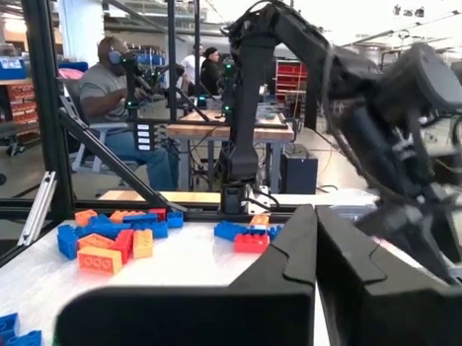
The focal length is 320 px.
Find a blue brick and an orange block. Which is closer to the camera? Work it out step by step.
Blue brick: pixel (2, 325), depth ~ 37.0 cm
Orange block: pixel (98, 260), depth ~ 50.3 cm
Compare the depths: 37.0 < 50.3
Closer to the camera: blue brick
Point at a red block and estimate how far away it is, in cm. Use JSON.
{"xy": [122, 245], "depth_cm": 53.8}
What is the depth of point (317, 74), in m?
0.424
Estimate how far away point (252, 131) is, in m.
0.628
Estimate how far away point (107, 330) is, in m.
0.035
